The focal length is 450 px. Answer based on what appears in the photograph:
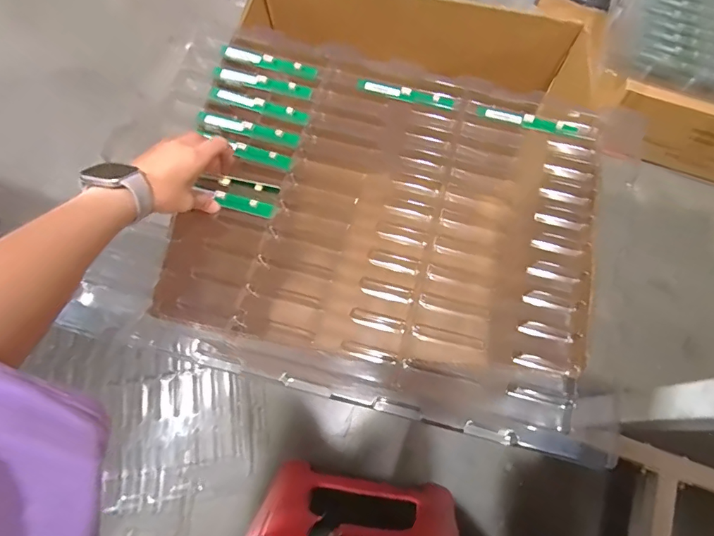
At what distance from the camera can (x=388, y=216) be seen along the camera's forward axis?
1.914 ft

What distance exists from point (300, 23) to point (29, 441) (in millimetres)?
717

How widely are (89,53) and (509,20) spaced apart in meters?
1.318

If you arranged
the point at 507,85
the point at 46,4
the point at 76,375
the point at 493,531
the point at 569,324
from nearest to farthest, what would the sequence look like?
the point at 569,324
the point at 507,85
the point at 493,531
the point at 76,375
the point at 46,4

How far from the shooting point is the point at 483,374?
515 millimetres

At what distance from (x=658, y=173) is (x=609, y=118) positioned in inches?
8.92

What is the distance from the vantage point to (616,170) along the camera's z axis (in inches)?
44.22

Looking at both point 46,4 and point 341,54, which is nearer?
point 341,54

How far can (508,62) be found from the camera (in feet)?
2.469

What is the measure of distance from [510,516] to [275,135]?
88.2cm

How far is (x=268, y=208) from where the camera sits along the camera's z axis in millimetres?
582

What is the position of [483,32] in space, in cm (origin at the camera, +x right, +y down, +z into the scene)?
(20.9, -38.6, 72.3)

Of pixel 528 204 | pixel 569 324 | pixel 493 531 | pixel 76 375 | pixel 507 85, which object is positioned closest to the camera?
pixel 569 324

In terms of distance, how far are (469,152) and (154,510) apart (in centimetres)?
91.4

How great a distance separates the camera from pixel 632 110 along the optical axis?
1030mm

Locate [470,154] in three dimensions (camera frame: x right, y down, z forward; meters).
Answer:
(0.153, -0.151, 0.591)

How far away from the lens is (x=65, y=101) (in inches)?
56.16

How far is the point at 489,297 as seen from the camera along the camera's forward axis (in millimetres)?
534

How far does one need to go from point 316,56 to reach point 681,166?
1.006m

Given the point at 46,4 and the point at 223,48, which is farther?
the point at 46,4

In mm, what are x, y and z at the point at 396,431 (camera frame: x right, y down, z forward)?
(91, 366, 1008)

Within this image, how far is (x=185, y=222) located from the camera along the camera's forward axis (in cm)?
57.6

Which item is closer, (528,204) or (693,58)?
(528,204)
